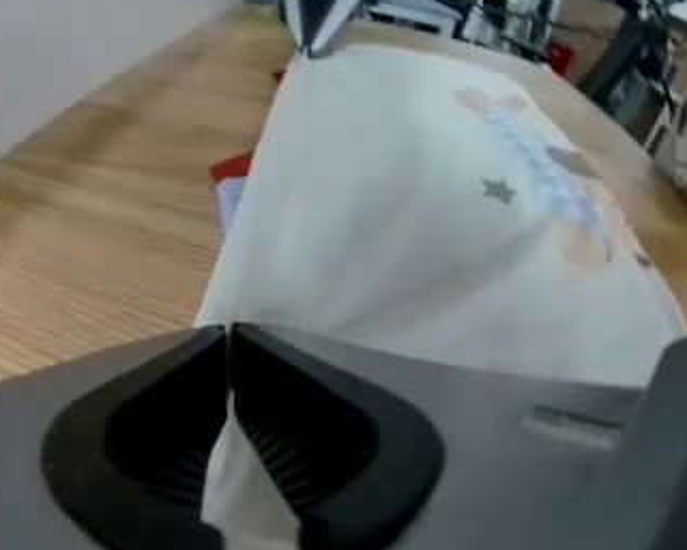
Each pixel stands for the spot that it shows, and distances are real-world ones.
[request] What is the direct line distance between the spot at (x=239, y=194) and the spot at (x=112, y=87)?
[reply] My estimate is 21.7 cm.
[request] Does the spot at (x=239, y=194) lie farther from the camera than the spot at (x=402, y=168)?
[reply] nope
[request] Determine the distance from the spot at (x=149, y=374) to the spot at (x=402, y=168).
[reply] approx 19.1 cm
